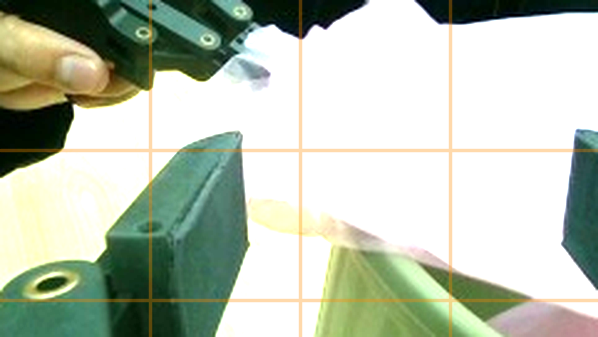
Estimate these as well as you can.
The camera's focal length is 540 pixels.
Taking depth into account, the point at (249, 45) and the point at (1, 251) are 10.6 inches apart.
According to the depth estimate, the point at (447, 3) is 61.2 inches from the camera.
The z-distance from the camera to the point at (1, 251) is 15.1 inches.
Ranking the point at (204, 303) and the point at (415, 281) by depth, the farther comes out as the point at (415, 281).
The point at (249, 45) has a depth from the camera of 8.2 inches.
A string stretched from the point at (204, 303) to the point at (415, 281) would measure 3.3 inches.
